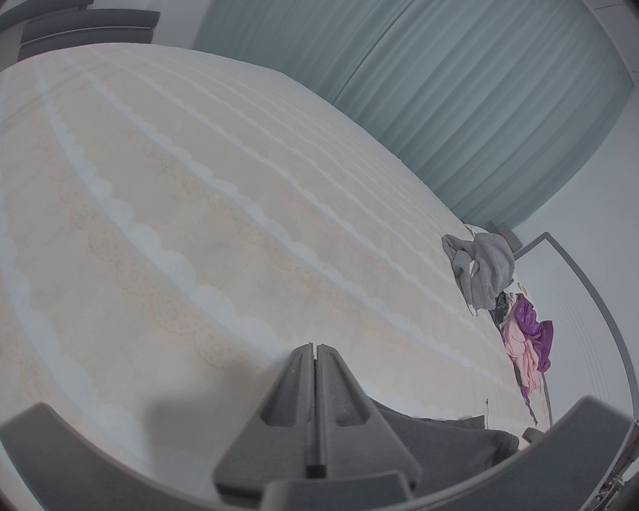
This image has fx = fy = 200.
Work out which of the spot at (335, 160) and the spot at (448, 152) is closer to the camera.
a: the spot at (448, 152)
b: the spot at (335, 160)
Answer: b
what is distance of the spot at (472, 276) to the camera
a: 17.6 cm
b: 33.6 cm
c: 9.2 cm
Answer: b
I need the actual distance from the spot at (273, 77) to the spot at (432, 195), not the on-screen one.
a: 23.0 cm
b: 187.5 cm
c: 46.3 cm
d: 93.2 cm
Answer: d
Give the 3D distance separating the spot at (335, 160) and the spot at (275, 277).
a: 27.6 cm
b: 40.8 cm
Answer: a
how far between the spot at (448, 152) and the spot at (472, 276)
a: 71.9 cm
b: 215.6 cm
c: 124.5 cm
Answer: c
